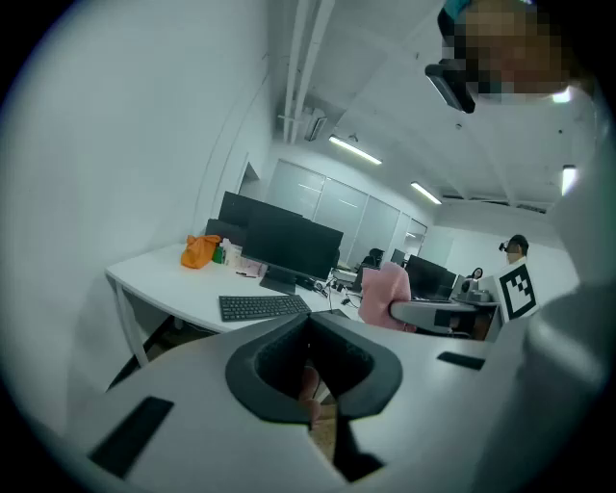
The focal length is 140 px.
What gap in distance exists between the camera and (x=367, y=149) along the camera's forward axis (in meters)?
3.224

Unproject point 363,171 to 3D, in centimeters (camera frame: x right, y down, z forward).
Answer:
(146.3, -191.6, 339.1)

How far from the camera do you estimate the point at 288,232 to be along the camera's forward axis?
812mm

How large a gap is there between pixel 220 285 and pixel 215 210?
111.4 centimetres

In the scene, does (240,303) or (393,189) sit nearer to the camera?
(240,303)

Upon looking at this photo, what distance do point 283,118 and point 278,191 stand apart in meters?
1.630

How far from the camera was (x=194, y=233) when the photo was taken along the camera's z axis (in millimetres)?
1120

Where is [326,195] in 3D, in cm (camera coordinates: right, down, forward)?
(47.9, -119.4, 335.3)

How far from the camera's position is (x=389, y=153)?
3035 millimetres

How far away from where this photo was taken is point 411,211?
383.7 cm

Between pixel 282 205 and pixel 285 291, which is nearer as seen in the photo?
pixel 285 291

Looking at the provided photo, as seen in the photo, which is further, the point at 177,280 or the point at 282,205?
the point at 282,205

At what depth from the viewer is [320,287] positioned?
3.215 feet

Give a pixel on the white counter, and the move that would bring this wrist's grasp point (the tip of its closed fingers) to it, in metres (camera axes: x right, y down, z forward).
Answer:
(173,284), offset (-0.573, 0.111, 0.373)

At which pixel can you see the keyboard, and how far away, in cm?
(263, 306), 58.6 cm

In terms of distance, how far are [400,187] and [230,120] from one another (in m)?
4.350

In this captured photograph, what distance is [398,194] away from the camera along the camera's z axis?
3.656 m

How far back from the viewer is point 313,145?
10.152 ft

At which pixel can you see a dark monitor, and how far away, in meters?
[289,246], 0.823 meters

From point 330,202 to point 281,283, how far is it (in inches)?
114.25
